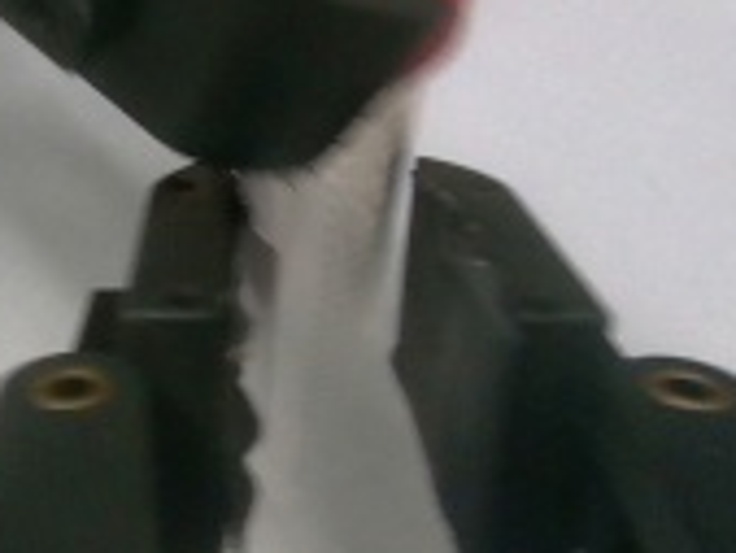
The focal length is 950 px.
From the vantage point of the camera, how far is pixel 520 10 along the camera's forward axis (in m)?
0.311

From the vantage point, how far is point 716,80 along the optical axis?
0.982ft

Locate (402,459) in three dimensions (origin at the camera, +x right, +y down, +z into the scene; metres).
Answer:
(0.007, 0.040, 0.219)

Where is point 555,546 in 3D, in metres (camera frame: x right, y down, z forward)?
(0.015, 0.022, 0.081)

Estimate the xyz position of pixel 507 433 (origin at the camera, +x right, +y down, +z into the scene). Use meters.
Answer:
(0.010, 0.012, 0.078)

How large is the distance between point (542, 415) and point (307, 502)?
0.465ft

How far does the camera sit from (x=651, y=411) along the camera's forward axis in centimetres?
7.0

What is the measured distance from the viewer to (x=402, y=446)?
22.1 centimetres

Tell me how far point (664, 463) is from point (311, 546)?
5.97 inches

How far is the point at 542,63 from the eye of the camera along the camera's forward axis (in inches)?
11.71

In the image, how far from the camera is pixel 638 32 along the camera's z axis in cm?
30.9

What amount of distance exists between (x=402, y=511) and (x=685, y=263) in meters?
0.103

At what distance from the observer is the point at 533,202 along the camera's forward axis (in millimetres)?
266

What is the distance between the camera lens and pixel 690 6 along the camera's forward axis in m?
0.318

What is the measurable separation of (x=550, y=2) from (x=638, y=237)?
95mm

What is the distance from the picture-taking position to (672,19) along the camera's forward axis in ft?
1.028
